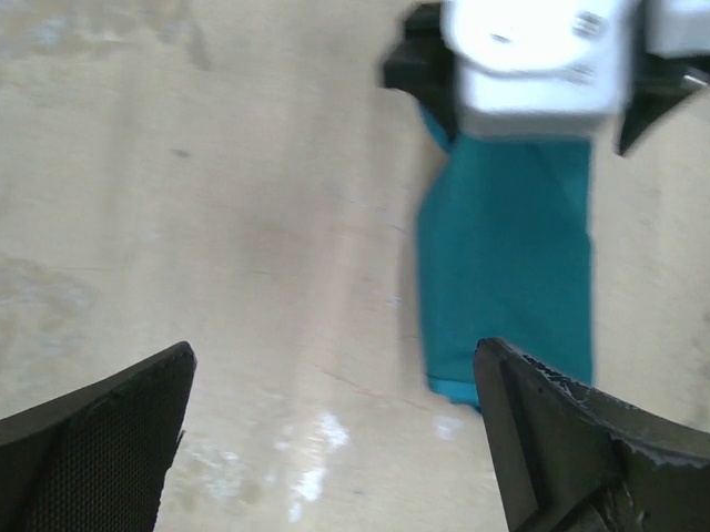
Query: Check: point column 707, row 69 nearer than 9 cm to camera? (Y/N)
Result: N
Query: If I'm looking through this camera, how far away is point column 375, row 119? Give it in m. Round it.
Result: 0.30
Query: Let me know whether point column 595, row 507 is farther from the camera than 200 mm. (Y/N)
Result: N
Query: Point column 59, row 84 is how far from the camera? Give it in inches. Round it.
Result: 11
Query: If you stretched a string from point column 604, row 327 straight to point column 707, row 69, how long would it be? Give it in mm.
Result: 183
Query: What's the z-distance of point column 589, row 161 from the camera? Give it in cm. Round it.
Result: 29
